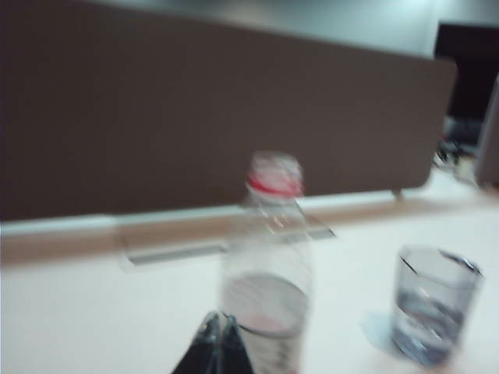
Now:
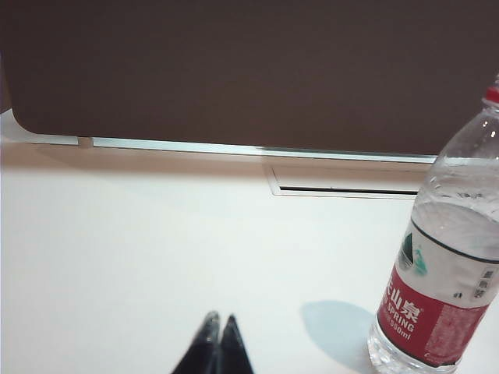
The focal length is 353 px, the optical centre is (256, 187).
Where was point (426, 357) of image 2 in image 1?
out of view
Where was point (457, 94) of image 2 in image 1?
[290, 147]
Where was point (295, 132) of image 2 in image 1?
[147, 195]
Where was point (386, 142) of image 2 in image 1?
[238, 194]
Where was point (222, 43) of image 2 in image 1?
[48, 115]
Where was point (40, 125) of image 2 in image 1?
out of view
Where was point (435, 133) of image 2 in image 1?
hidden
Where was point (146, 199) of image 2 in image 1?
out of view
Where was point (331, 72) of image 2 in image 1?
[174, 136]
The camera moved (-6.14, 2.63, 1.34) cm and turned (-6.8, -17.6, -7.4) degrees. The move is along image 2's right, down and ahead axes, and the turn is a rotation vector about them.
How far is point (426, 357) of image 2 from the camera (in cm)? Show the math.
Same point in image 1: out of view, so can't triangulate
Depth by eye ≈ 24.0 cm
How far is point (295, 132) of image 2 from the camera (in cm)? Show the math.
Same point in image 1: (147, 195)
Lens distortion: small
Without the rotation = (147, 195) rotated by (6.8, 17.6, 7.4) degrees = (261, 147)
Shift in x = 261 - 295 = -34 px
Pixels from centre = 261 - 256 = 5 px
Depth = (focal length * move right - pixels from centre * move ahead) / shift = (353 * (-6.14) - 5 * 1.34) / (-34) = (-2167.42 - 6.7) / (-34) = -2174.12 / (-34) = 63.9 cm
